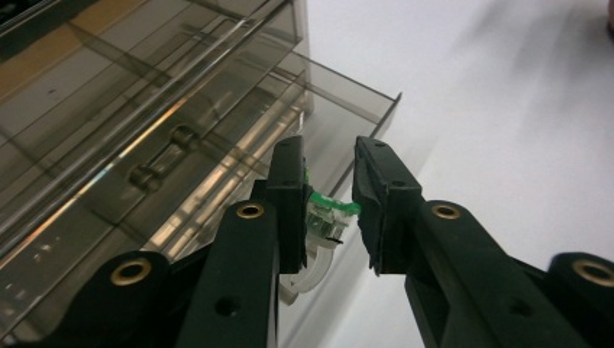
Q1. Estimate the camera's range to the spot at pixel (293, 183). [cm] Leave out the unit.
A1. 8.2

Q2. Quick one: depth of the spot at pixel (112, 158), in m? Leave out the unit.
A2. 0.124

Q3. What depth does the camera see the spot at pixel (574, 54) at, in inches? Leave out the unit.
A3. 10.9

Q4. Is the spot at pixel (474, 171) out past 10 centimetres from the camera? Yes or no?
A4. Yes.

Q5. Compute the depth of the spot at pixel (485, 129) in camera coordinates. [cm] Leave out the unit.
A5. 24.4

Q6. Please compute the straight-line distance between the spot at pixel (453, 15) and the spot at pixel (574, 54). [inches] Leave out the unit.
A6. 4.4

